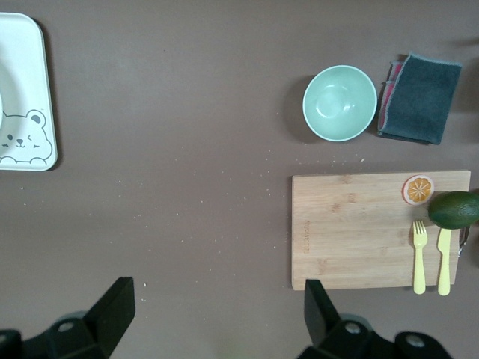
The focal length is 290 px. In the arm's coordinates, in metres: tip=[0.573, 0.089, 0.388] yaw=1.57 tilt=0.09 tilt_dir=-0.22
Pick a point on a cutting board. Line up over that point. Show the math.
Cutting board: pixel (353, 220)
Going straight down, the gripper lands at: (237, 171)
Gap right in the picture ≈ 0.221 m
Gap up in the picture ≈ -0.094 m
Picture right, in the arm's axes = (cos(yaw), sin(yaw)) = (cos(1.57), sin(1.57)) = (0.001, 1.000)
Picture up, in the arm's axes = (-sin(yaw), cos(yaw)) = (-1.000, 0.001)
Move = gap right × picture right + gap up × picture up = 0.221 × (0.001, 1.000) + (-0.094) × (-1.000, 0.001) = (0.094, 0.221) m
Goal = tip + move = (0.573, 0.089) + (0.094, 0.221) = (0.667, 0.310) m
Distance to move = √(0.094² + 0.221²) = 0.240 m
Lined up to begin with (within 0.02 m)? 0.240 ≥ 0.02, so no
